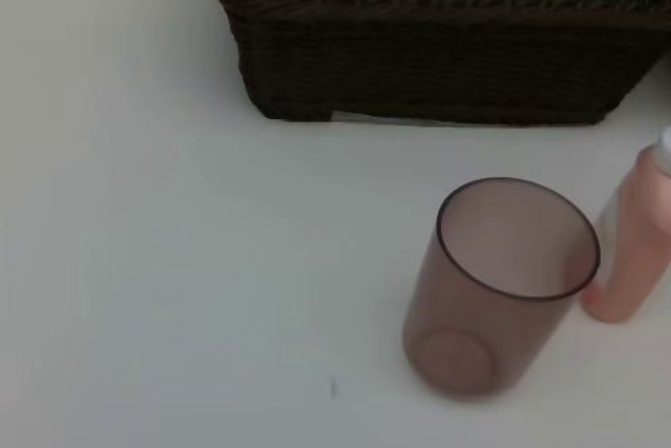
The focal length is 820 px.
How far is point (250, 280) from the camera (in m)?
0.479
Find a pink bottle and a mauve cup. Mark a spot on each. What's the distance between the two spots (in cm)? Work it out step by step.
Pink bottle: at (633, 226), depth ≈ 42.5 cm
Mauve cup: at (513, 252), depth ≈ 41.2 cm
Offset across the image ≈ 6.7 cm
Depth offset = 42.5 − 41.2 = 1.3 cm
Distance = √(offset across the image² + depth offset²) = √(6.7² + 1.3²) = 6.8 cm
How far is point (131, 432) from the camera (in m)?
0.415
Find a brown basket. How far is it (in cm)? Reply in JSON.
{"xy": [491, 46], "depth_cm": 49.0}
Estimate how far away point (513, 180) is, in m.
0.386
